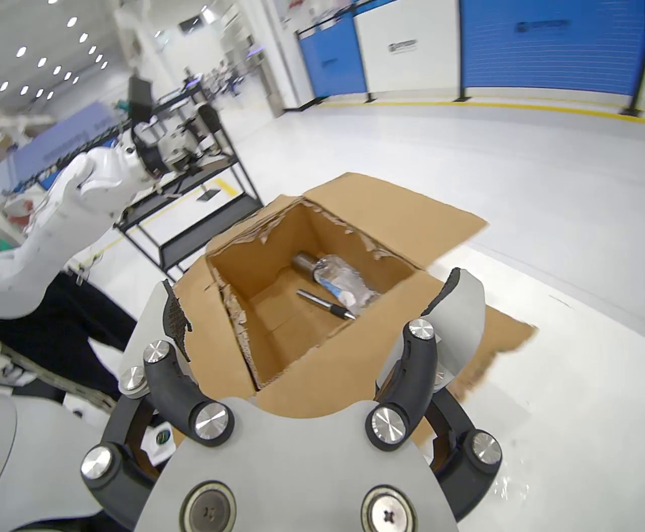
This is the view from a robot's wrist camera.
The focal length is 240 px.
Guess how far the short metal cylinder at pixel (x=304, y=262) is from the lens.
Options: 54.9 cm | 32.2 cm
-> 54.9 cm
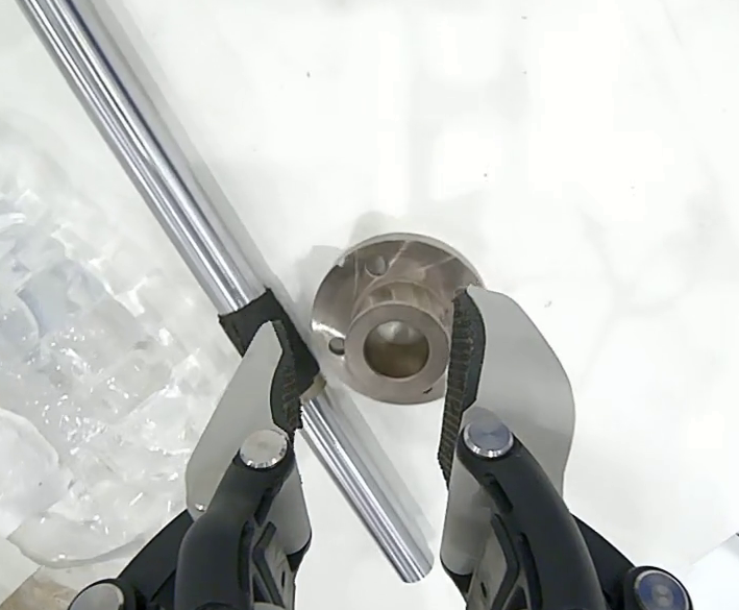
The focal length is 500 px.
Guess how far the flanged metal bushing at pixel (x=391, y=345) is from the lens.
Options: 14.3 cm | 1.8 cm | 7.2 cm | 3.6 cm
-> 14.3 cm
